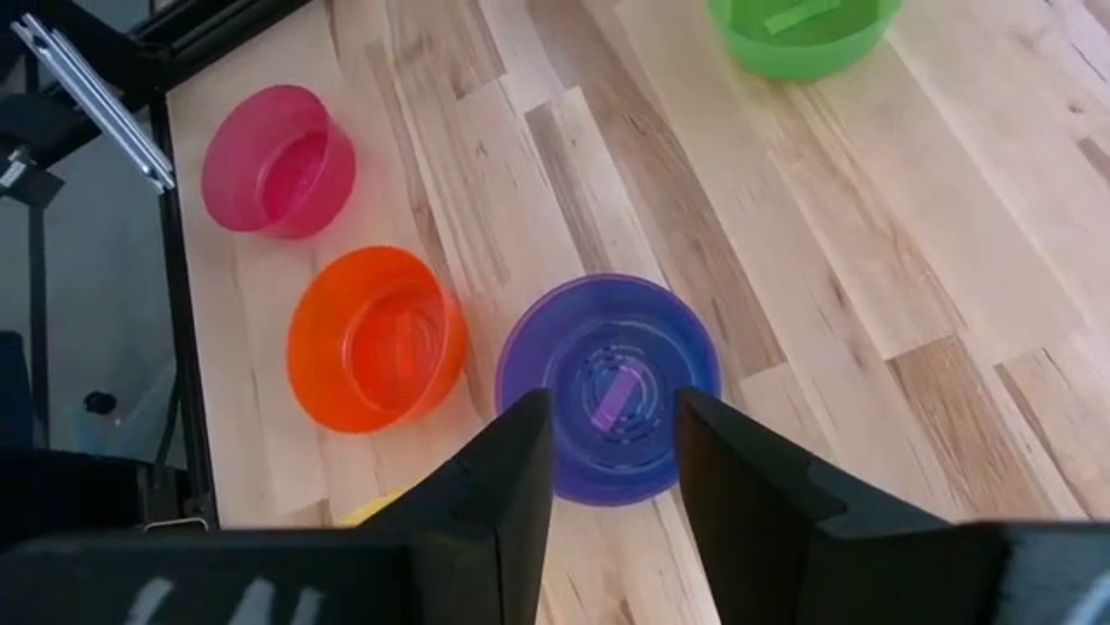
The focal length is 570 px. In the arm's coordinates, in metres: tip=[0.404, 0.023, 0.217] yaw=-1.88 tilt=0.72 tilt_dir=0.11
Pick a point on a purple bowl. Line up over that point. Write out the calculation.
Purple bowl: at (606, 391)
Spot straight below the gripper: (720, 458)
Offset right in the image ≈ -0.062 m
Offset up in the image ≈ 0.039 m
Image right, in the arm's axes = (cos(yaw), sin(yaw)) = (cos(-1.88), sin(-1.88)) = (-0.304, -0.953)
Image up, in the arm's axes = (-sin(yaw), cos(yaw)) = (0.953, -0.304)
Move = offset right × image right + offset up × image up = -0.062 × (-0.304, -0.953) + 0.039 × (0.953, -0.304) = (0.056, 0.047) m
Target = tip + move = (0.404, 0.023) + (0.056, 0.047) = (0.460, 0.070) m
Distance to move = √(0.056² + 0.047²) = 0.073 m
Already lined up (within 0.02 m)? 0.073 ≥ 0.02, so no
